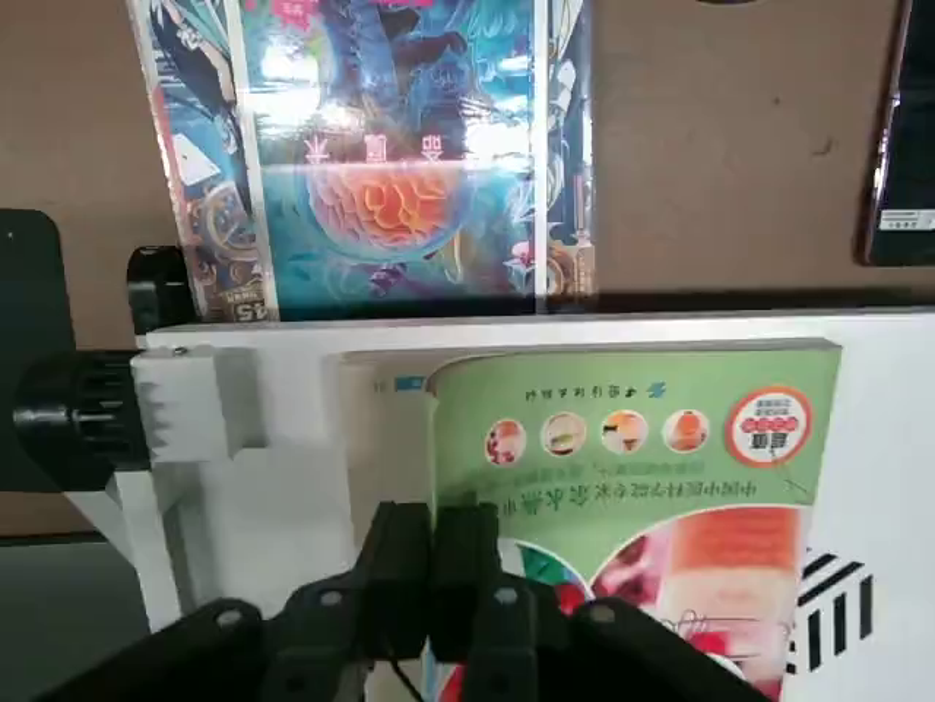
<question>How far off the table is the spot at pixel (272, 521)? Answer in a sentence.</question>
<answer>Measured up from the table, the spot at pixel (272, 521) is at 12 centimetres.</answer>
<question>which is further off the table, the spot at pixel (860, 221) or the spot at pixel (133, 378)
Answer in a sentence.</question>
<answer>Of the spot at pixel (860, 221) and the spot at pixel (133, 378), the spot at pixel (133, 378) is higher.</answer>
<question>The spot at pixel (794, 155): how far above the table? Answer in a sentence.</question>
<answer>Measured up from the table, the spot at pixel (794, 155) is at 0 centimetres.</answer>
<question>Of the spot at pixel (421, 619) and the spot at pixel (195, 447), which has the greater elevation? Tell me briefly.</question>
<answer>The one that's higher is the spot at pixel (421, 619).</answer>
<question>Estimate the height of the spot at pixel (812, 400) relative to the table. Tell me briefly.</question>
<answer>The spot at pixel (812, 400) is 13 centimetres above the table.</answer>
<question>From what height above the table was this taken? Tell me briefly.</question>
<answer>The camera is 31 centimetres above the table.</answer>
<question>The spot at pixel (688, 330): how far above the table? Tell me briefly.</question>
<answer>The spot at pixel (688, 330) is 12 centimetres above the table.</answer>
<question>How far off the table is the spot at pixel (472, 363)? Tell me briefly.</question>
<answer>The spot at pixel (472, 363) is 12 centimetres above the table.</answer>
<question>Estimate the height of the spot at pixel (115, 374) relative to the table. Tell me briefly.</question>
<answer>The spot at pixel (115, 374) is 13 centimetres above the table.</answer>
